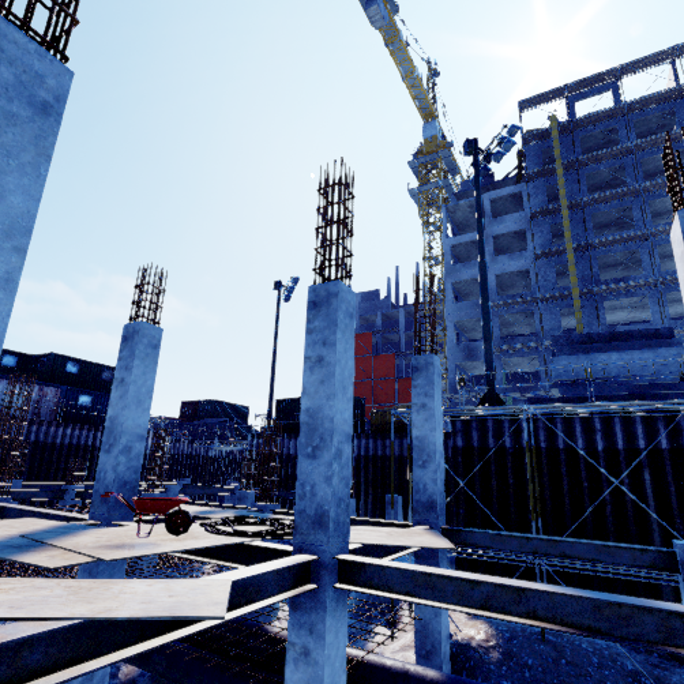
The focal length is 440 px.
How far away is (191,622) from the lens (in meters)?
4.21

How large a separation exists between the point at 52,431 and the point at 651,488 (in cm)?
2931

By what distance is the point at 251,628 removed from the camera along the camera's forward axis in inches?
354

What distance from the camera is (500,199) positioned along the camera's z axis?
143ft

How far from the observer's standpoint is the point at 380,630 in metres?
13.1

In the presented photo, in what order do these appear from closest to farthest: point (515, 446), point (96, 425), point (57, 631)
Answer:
point (57, 631) < point (515, 446) < point (96, 425)

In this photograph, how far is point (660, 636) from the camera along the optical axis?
4.39 meters

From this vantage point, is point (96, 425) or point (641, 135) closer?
point (96, 425)

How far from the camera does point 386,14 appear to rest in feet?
159

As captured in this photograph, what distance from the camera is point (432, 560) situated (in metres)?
10.0

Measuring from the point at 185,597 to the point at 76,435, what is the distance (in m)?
28.1

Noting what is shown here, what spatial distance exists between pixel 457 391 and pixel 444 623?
30584 millimetres

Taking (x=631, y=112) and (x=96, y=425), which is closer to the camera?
(x=96, y=425)

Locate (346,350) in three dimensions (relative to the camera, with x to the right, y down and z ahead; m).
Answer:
(0.08, 0.15, 7.11)

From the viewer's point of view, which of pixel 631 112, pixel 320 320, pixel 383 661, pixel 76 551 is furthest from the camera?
pixel 631 112

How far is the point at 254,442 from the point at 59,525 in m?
21.8

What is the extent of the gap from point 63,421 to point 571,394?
30081mm

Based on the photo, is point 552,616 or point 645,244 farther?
point 645,244

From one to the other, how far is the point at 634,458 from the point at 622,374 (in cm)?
440

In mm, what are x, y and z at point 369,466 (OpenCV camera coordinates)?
(1562, 7046, 24584)

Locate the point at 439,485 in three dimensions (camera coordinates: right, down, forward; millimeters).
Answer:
(2334, 3465, 10543)

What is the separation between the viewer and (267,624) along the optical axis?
864cm

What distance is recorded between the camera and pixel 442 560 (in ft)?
33.2
